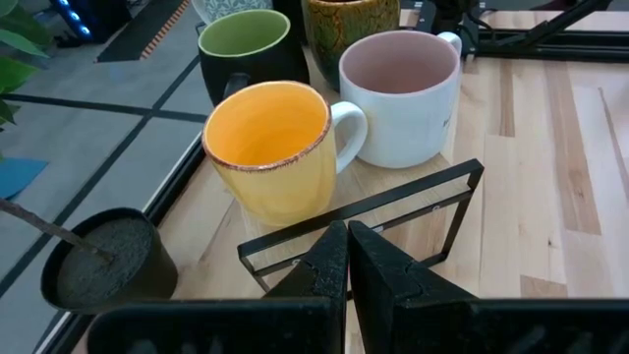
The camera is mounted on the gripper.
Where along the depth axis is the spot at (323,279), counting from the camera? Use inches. 2.6 inches.
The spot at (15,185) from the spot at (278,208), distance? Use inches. 104.4 inches.
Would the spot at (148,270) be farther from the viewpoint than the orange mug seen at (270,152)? Yes.
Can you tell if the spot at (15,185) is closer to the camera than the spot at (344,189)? No.
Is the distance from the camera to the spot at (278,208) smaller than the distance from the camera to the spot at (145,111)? Yes.
